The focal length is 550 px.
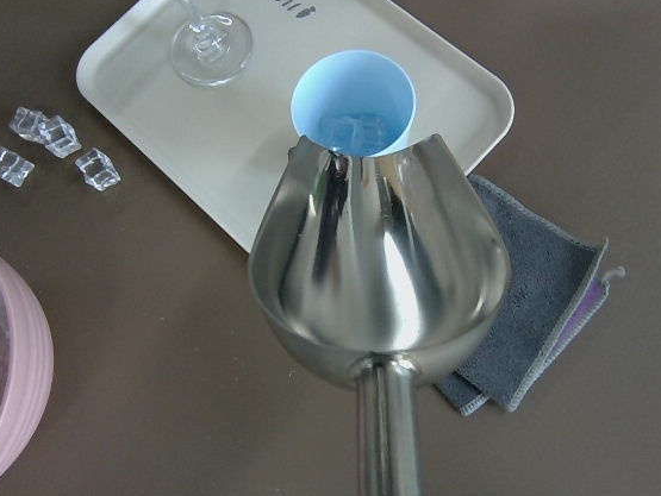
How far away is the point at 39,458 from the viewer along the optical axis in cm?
39.2

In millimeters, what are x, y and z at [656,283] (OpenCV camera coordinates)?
(219, 24, 364)

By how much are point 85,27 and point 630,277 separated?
0.480m

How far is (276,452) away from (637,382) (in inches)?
9.48

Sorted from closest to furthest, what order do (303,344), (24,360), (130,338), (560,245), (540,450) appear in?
(303,344) < (24,360) < (540,450) < (560,245) < (130,338)

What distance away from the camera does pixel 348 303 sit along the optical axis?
157 mm

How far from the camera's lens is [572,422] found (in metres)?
0.350

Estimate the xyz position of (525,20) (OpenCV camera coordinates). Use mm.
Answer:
(153, -178, 426)

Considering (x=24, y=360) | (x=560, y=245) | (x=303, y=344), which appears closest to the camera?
(x=303, y=344)

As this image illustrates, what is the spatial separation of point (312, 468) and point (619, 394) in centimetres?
20.6

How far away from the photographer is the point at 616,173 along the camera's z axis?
1.269ft

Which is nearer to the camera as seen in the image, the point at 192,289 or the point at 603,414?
the point at 603,414

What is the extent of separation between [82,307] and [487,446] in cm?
30.6

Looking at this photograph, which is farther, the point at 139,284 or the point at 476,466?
the point at 139,284

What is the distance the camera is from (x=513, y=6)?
43.1cm

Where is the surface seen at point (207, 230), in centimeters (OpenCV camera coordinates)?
(-9.3, -1.3, 41.9)

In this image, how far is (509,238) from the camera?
37.8cm

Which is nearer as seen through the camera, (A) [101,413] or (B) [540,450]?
(B) [540,450]

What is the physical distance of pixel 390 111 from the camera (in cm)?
36.7

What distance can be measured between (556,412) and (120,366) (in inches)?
11.89

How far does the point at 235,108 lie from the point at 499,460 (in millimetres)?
322

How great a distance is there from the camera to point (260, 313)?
1.303 ft

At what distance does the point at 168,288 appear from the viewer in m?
0.411
